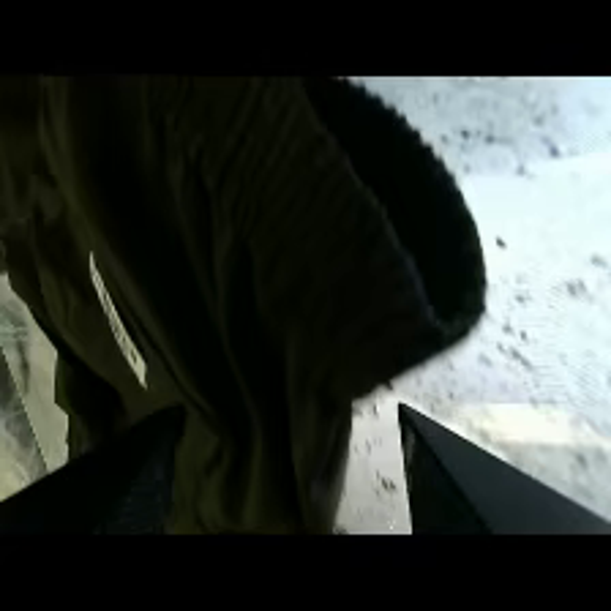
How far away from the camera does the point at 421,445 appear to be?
5.59 inches

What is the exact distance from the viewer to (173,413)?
0.157m

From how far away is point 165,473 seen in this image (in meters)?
0.149

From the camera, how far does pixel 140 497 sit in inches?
5.20

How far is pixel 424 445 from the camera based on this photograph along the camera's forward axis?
14.0 cm

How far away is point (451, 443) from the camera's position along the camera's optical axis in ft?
0.451

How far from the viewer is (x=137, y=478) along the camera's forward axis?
12.9cm

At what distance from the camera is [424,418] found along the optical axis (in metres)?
0.153

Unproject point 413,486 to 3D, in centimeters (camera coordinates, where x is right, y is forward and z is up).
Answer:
(3.5, 15.1, -3.6)

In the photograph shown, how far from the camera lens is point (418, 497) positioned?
147 mm
